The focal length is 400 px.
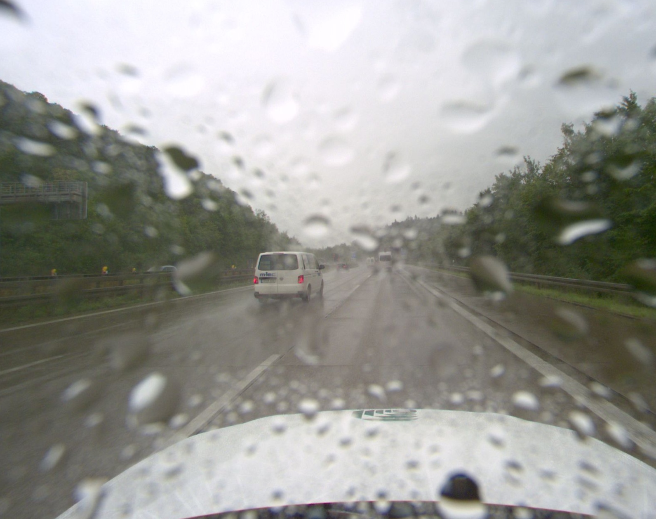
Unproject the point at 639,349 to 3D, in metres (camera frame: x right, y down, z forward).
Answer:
(4.93, 1.40, 5.74)

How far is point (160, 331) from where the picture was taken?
9.11 meters

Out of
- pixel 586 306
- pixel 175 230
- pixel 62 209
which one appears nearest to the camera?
pixel 586 306

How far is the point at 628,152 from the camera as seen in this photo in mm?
15280

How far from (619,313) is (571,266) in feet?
43.7

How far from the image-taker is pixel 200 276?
82.6 ft

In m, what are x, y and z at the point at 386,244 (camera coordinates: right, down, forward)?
(10.61, -2.64, 69.77)

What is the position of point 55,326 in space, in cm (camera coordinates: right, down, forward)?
(-830, 206, 1365)

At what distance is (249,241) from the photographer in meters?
13.5

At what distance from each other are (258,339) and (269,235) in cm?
330

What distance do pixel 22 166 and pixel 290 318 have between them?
77.3 m

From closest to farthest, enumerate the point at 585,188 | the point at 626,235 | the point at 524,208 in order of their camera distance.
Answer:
the point at 626,235 < the point at 585,188 < the point at 524,208

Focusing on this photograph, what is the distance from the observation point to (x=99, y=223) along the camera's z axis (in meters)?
54.8

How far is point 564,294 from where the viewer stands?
514 inches

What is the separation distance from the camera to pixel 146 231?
66301 mm

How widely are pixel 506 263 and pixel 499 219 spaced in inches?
170

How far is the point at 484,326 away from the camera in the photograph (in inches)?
333

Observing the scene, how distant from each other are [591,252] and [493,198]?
2354cm

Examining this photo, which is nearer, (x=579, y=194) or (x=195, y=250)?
(x=579, y=194)

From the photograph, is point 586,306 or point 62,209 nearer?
point 586,306

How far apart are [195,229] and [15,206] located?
36.0 meters

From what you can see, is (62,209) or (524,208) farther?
(62,209)

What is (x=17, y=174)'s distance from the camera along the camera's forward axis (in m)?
72.5
